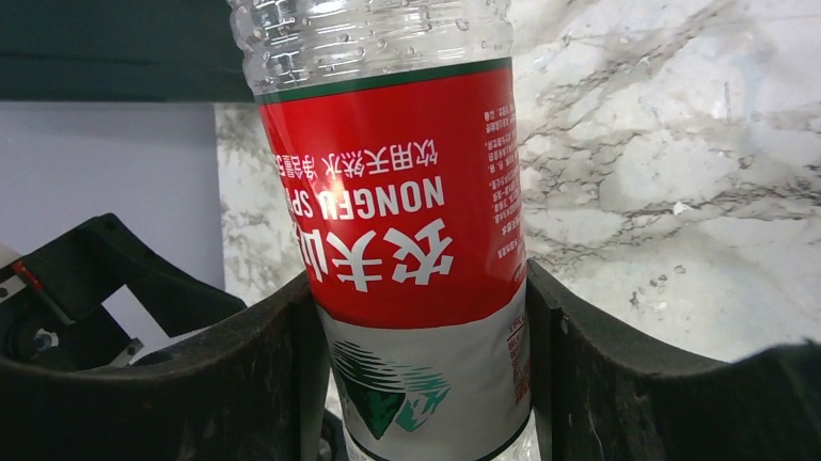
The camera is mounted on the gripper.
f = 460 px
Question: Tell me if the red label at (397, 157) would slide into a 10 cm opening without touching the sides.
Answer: Yep

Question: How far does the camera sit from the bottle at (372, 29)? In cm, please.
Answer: About 8.3 cm

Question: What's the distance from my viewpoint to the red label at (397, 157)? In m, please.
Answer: About 0.087 m

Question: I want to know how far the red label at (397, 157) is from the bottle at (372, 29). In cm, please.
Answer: About 2.3 cm

